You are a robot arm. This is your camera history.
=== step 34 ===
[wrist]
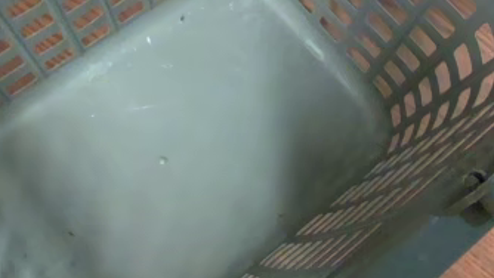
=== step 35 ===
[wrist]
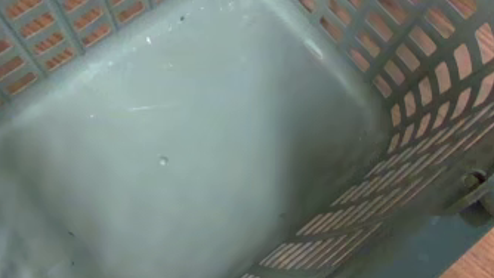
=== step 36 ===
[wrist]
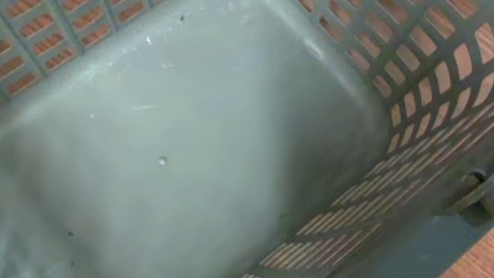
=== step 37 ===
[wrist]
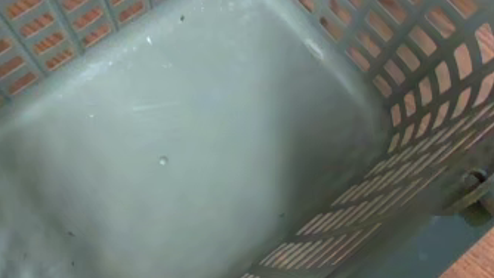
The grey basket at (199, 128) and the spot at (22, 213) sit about 16.1 cm from each other.
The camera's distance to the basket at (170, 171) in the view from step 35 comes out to 39.7 cm.
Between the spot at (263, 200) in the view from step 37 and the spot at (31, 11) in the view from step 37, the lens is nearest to the spot at (31, 11) in the view from step 37.
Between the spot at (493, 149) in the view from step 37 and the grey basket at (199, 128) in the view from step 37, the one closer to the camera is the spot at (493, 149) in the view from step 37.
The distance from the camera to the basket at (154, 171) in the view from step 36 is 39.6 cm.
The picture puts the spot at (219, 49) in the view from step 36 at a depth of 43.0 cm.
